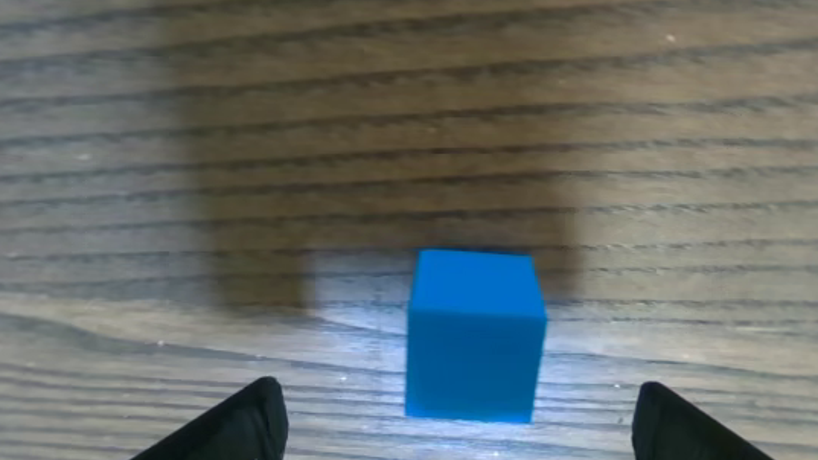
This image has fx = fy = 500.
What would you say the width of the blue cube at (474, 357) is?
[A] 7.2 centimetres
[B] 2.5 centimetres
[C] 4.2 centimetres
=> B
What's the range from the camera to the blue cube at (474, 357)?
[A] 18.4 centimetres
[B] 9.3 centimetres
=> B
